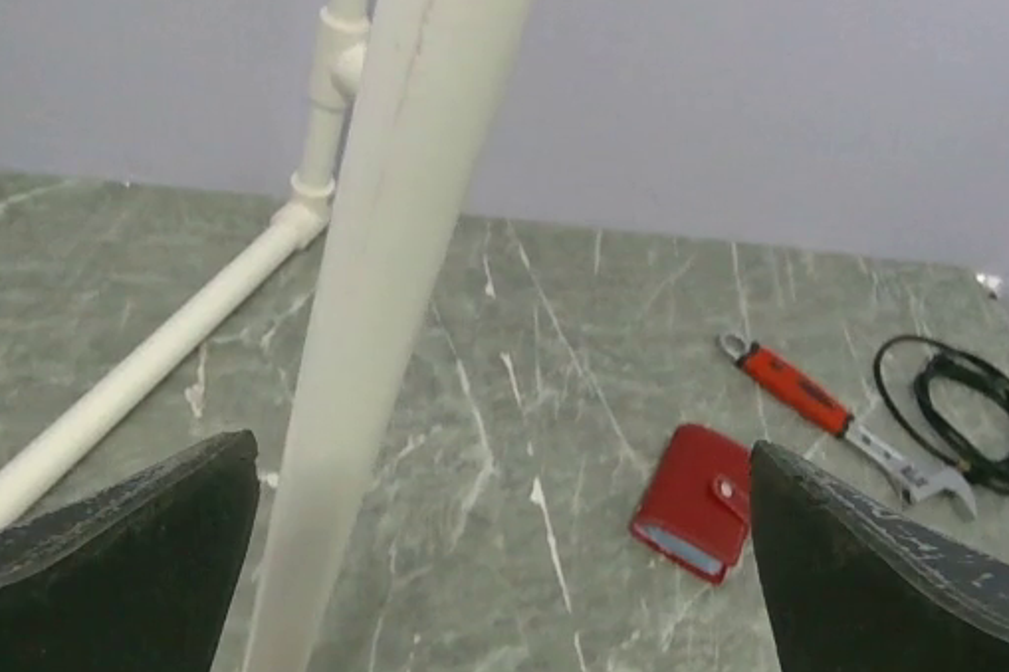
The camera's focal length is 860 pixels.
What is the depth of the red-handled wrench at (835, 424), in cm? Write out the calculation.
Real span ≈ 24.7 cm
Edge pixels: (724, 352), (974, 513)
Span in the image = √((974 - 724)² + (513 - 352)²) = 297 px
Depth = focal length · real span / span in the image = 860 · 24.7 / 297 = 71.5 cm
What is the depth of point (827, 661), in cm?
10.9
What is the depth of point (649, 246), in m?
0.821
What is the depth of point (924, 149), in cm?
82.3
